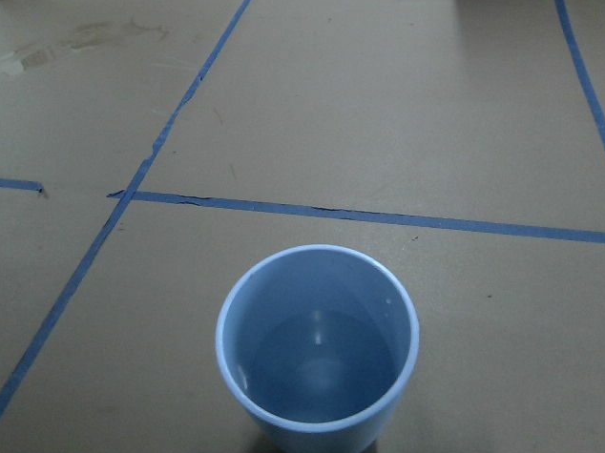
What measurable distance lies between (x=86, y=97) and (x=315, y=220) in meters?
0.313

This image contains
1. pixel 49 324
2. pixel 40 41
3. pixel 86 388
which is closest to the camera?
pixel 86 388

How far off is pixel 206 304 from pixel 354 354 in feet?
0.368

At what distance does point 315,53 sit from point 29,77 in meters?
0.338

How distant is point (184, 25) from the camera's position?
0.577 metres

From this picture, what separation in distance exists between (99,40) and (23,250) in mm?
343

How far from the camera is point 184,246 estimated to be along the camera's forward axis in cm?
33.7

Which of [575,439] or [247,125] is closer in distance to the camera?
[575,439]

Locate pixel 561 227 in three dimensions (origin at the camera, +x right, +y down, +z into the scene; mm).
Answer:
(191, 1, 323)

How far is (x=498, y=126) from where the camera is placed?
40.2 centimetres

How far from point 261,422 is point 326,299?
2.99 inches

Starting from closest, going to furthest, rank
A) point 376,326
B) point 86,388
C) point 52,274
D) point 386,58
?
1. point 376,326
2. point 86,388
3. point 52,274
4. point 386,58

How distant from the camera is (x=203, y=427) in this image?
0.822 feet

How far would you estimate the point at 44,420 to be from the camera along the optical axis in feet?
0.851

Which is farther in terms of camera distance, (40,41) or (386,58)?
(40,41)

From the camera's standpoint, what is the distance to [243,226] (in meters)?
0.346

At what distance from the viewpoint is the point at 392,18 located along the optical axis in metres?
0.548

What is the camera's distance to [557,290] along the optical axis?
29.0 centimetres

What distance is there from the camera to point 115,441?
249mm

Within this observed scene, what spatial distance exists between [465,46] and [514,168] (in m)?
0.201

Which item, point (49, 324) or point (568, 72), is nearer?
point (49, 324)

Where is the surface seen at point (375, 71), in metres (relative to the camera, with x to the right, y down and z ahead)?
(0.079, -0.168, 0.475)

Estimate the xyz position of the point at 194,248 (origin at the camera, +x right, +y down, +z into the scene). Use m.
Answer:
(-0.082, 0.017, 0.335)
